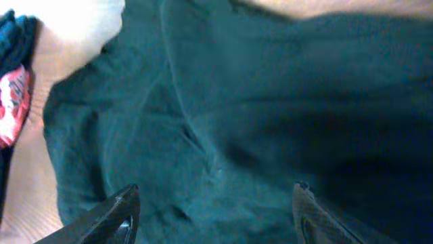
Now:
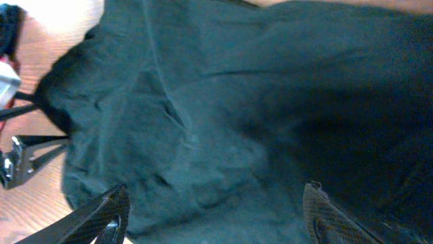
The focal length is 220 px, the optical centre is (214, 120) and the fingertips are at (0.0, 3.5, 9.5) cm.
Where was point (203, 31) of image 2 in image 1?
[227, 47]
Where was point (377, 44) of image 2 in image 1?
out of view
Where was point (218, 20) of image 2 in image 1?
[244, 35]
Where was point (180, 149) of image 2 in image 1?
[203, 182]
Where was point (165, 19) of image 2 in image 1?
[184, 32]
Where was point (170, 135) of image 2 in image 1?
[189, 162]
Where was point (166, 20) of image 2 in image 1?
[185, 34]
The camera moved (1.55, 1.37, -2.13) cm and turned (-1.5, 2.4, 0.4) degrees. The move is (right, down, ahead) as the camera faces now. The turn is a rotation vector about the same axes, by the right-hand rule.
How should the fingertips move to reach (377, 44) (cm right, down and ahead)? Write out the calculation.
Match in image 1: out of view, so can't triangulate
Depth ≈ 15.7 cm
Right of the camera ≈ 11.8 cm
Down from the camera ≈ -5.5 cm
From the fingertips = (right, down, depth) − fingertips = (11.8, -5.5, 15.7) − (0.0, 3.5, 9.5) = (11.8, -9.0, 6.2) cm
Would closing now pinch that exact spot? no
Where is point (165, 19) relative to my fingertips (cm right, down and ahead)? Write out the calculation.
Match in image 1: (184, 32)
Lens distortion: small
Without the rotation = (184, 32) rotated by (1.5, -2.4, -0.4) degrees = (174, 25)
Parallax in x = 174 − 165 = 9 px, too small to triangulate
Depth ≈ 24.8 cm
Right of the camera = (x − centre x) × depth / focal length = (165 − 214) × 24.8 / 220 = -5.5 cm
Down from the camera = (y − centre y) × depth / focal length = (19 − 120) × 24.8 / 220 = -11.4 cm
From the fingertips = (right, down, depth) − fingertips = (-5.5, -11.4, 24.8) − (0.0, 3.5, 9.5) = (-5.5, -14.9, 15.3) cm
Would closing now pinch that exact spot? no
